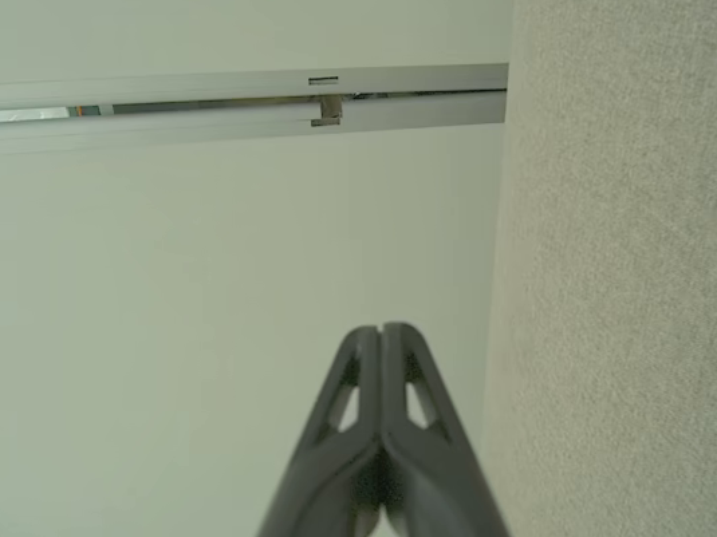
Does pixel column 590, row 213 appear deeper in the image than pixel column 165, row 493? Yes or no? no
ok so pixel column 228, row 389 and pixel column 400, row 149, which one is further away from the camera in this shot pixel column 228, row 389
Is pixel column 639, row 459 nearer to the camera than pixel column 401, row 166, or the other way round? pixel column 639, row 459
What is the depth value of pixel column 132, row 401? 998 millimeters
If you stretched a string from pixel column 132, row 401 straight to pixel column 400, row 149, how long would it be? 552 millimeters
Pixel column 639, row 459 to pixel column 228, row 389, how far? 805 millimeters
